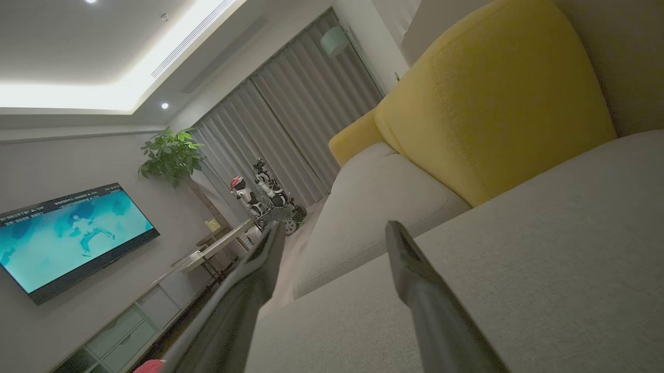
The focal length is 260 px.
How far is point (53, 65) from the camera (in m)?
2.01
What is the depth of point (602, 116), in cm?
48.2
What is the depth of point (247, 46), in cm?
346.6
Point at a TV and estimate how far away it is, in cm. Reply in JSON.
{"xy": [67, 232], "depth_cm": 205.3}
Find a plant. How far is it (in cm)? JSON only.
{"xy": [173, 153], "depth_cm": 322.1}
